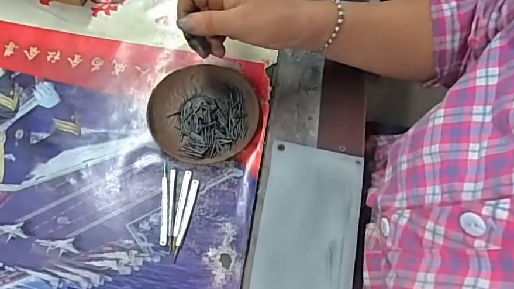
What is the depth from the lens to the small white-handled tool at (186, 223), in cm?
40.5
